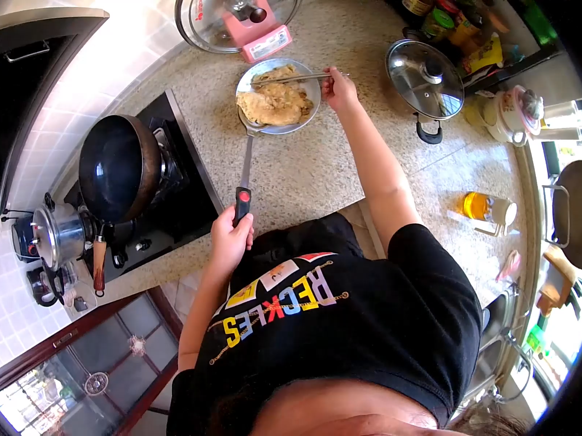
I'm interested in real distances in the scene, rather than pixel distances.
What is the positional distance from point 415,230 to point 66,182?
4.364 ft

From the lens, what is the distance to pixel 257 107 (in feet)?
1.494

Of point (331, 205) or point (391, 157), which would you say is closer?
point (391, 157)

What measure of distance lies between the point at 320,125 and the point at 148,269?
0.688 metres

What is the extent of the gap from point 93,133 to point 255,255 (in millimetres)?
578

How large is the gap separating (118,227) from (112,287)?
0.262m

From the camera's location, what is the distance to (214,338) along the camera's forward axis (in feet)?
0.714

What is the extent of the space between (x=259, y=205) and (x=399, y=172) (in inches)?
13.43

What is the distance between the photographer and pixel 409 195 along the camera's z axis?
33.9 centimetres

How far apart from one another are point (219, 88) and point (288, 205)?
1.216ft

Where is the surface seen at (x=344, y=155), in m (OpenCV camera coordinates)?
(0.131, -0.149, 0.518)

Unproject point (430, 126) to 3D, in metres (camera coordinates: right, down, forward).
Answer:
(0.381, -0.235, 0.478)

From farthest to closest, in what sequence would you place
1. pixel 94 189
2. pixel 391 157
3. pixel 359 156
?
pixel 94 189
pixel 359 156
pixel 391 157

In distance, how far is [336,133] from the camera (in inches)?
20.10

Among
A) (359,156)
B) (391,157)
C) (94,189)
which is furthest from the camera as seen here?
(94,189)

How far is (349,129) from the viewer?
40.3 centimetres

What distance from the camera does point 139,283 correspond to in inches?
25.02

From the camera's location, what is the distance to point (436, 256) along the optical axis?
22.2 centimetres

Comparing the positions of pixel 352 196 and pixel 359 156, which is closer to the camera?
pixel 359 156

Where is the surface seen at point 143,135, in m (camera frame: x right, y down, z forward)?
(-0.315, -0.182, 0.388)

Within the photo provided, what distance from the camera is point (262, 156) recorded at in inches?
21.12

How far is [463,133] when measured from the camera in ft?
1.532

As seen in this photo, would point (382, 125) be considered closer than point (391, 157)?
No
